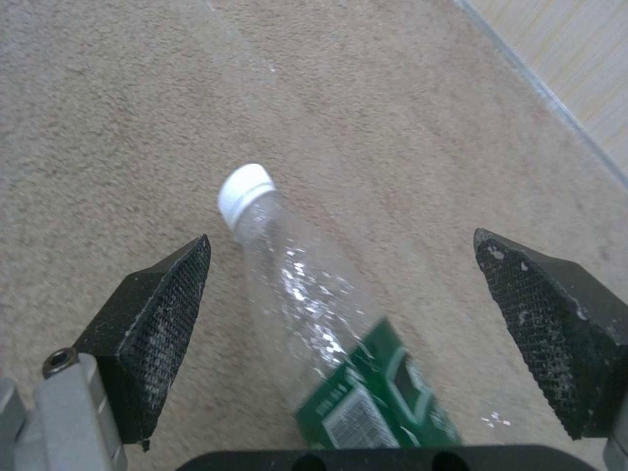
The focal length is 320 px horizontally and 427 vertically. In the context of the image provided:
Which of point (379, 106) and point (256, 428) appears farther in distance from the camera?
point (379, 106)

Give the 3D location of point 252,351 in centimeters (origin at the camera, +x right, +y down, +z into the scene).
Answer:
(-3.5, 4.8, 18.0)

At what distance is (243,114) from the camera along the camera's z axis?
0.243 metres

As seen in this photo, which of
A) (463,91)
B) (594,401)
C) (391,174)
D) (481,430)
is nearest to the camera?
(594,401)

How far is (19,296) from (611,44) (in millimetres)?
675

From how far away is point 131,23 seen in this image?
23.1 cm

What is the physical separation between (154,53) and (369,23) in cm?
23.1

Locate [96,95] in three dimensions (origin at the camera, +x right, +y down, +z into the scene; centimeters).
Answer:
(-13.9, -6.8, 20.2)

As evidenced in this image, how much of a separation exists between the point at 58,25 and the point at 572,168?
552 mm

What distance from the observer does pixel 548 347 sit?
91 millimetres

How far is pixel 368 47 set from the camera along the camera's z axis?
13.25 inches

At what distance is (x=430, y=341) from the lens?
0.234m

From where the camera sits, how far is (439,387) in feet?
0.735

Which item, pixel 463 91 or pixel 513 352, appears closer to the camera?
pixel 513 352

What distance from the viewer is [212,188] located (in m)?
0.213

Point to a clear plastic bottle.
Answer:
(307, 288)

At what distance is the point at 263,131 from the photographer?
0.245 m

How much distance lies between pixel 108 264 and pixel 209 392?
0.248 ft
